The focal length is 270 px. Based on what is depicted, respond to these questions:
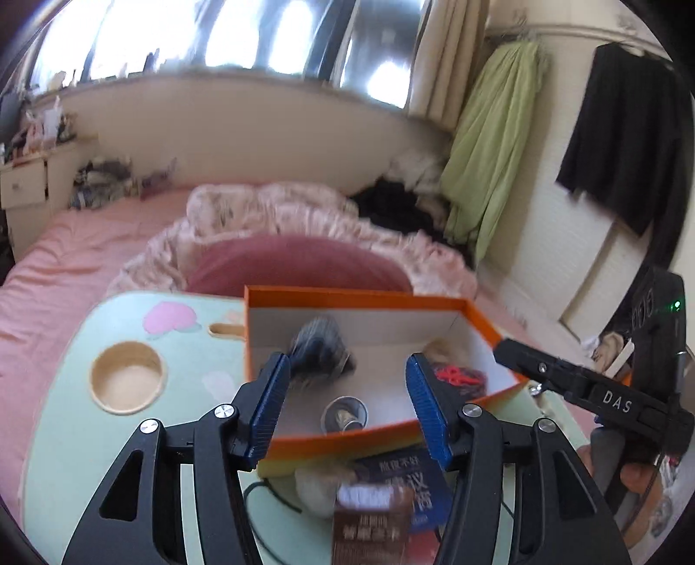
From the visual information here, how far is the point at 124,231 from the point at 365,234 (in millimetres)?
754

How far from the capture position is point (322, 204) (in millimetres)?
769

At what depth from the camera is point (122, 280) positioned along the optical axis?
1.376ft

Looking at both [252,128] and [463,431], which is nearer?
[463,431]

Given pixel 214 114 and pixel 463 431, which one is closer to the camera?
pixel 463 431

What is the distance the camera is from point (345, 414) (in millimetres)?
186

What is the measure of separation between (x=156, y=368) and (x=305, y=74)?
4.265 feet

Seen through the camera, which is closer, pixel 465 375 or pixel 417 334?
pixel 465 375

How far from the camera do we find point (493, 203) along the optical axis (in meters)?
0.887

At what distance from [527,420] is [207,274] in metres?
0.411

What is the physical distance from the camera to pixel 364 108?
1.016m

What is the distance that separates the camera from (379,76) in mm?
1007

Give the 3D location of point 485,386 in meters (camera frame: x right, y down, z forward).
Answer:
(0.136, 0.090, 0.221)

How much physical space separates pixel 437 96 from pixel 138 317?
1.323m

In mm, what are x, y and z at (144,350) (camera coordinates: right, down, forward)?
(-173, 51, 179)

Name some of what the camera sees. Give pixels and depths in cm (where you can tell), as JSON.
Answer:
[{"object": "brown card box", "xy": [369, 526]}, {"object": "mint table", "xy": [87, 435]}, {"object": "white pom-pom", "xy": [317, 491], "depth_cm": 11.6}, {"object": "orange box", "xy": [348, 298], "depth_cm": 22.7}, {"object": "blue tin", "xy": [413, 478], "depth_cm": 13.8}]

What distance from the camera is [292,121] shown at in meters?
0.979

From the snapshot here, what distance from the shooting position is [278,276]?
0.996 feet
